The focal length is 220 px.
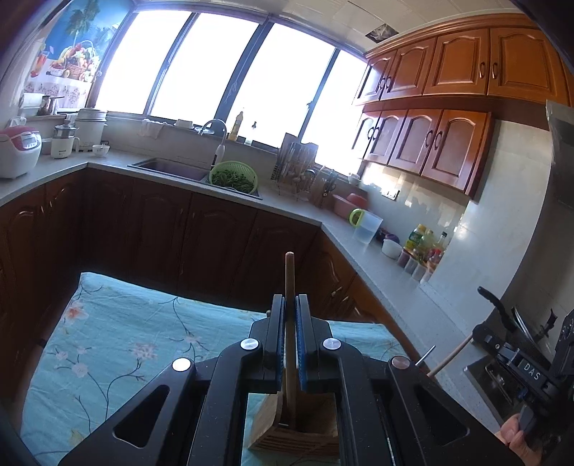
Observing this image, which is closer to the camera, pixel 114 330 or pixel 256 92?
pixel 114 330

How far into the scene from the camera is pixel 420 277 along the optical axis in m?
0.94

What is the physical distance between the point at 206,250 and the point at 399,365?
122.8 cm

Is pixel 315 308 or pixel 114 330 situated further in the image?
pixel 315 308

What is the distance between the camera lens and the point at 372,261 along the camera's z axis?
98.0cm

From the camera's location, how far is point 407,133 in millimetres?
1189

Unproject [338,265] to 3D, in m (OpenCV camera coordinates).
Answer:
(0.238, 0.107, 1.037)

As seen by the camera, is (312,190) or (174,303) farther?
(312,190)

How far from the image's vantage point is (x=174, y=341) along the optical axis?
1.055ft

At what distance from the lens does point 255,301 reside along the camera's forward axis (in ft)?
4.60

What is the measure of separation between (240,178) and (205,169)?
1.264 feet

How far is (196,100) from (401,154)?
157.8 centimetres

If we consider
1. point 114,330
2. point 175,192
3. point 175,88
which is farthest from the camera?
point 175,88

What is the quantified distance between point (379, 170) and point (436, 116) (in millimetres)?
845

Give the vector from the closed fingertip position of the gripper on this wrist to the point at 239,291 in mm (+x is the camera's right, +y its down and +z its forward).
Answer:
(-290, 266, 1224)

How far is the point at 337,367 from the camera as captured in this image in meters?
0.07

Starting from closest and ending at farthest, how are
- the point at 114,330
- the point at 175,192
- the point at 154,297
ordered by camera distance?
1. the point at 114,330
2. the point at 154,297
3. the point at 175,192

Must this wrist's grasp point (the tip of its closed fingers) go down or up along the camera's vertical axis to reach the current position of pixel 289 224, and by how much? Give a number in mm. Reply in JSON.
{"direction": "up", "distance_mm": 129}

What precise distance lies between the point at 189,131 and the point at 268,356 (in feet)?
5.74

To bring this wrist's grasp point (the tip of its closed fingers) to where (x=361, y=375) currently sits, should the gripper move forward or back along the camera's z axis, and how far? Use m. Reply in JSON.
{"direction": "back", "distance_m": 0.068}

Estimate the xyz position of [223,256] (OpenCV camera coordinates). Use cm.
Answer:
(-35.3, 8.0, 123.3)

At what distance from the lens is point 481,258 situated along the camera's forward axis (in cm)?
65.3

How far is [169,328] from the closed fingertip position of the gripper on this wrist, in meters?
0.31

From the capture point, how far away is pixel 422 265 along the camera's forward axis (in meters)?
0.95

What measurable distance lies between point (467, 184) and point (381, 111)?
107.7 centimetres

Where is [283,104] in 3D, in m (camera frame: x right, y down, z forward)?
(-0.027, -1.143, 1.657)

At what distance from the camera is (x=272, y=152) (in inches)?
66.43
